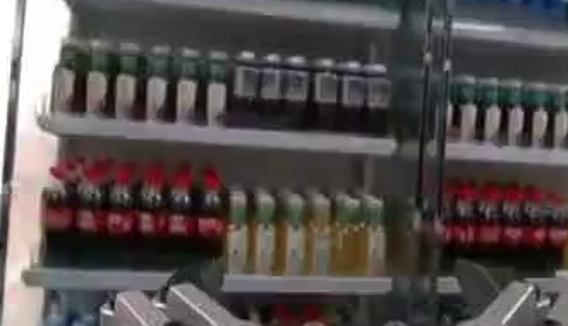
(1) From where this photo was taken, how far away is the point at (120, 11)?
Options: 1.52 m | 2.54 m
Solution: 1.52 m
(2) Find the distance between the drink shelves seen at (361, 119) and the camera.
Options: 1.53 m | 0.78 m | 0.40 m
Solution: 1.53 m
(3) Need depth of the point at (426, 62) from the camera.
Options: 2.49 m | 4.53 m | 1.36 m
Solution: 1.36 m
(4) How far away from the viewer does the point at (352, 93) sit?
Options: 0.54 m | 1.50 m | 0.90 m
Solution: 1.50 m
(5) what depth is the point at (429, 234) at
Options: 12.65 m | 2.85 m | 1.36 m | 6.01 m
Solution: 1.36 m
